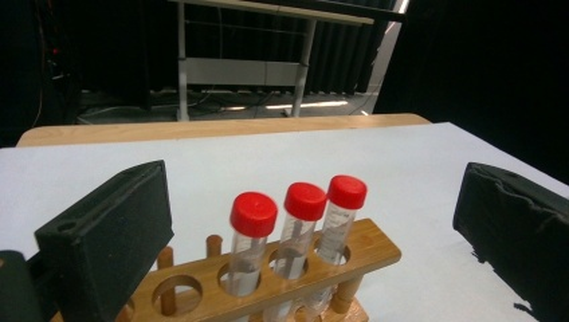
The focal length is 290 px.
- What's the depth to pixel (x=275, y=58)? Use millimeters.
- 2191 millimeters
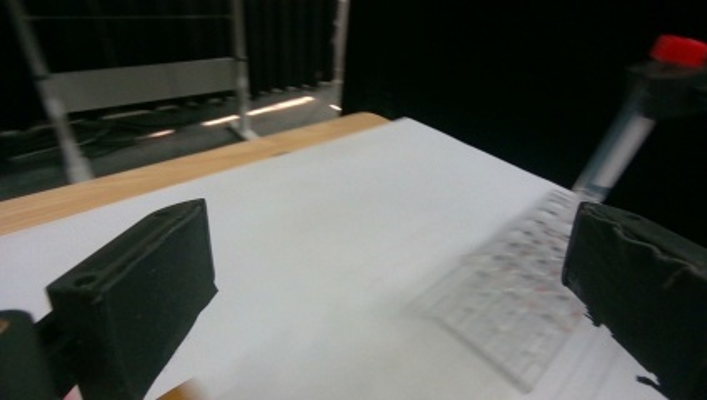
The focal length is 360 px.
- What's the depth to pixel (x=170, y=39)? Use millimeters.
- 1802 millimeters
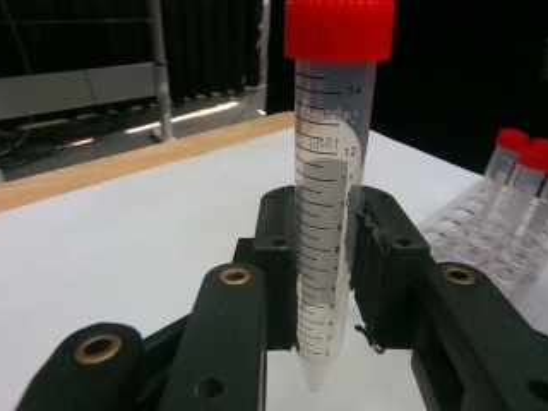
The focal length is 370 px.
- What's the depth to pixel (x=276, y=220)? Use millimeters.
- 87 millimeters
